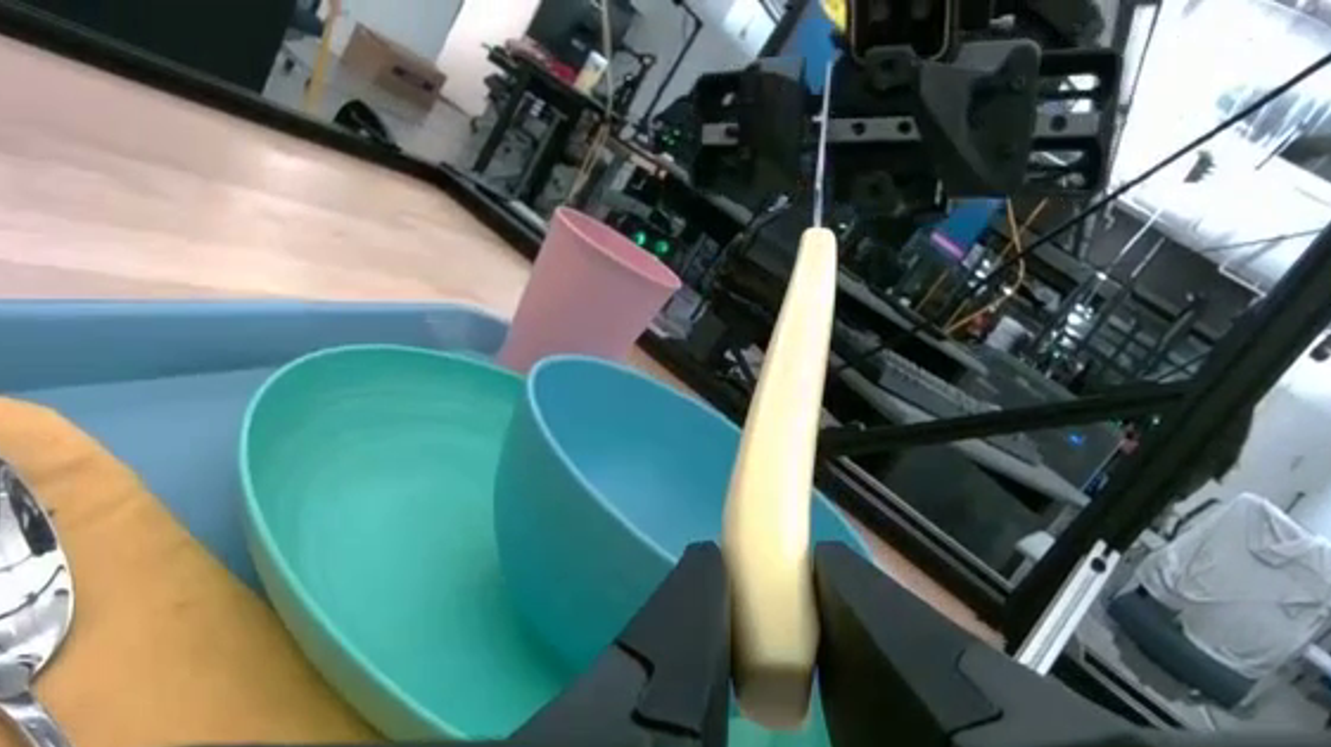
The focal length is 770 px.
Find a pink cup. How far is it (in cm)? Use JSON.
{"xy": [601, 285], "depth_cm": 39.4}
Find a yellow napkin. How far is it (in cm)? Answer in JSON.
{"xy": [179, 672], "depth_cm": 17.7}
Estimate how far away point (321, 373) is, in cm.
28.4
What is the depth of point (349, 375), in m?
0.30
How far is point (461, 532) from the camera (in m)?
0.29
